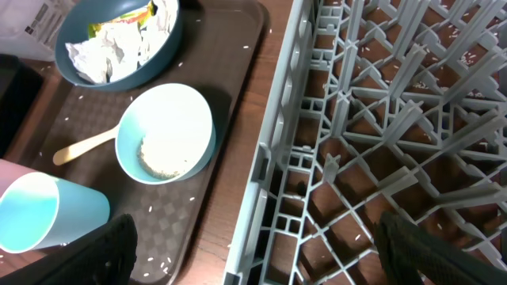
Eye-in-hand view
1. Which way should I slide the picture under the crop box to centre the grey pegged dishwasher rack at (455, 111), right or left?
left
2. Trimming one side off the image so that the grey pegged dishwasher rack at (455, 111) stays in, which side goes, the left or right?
left
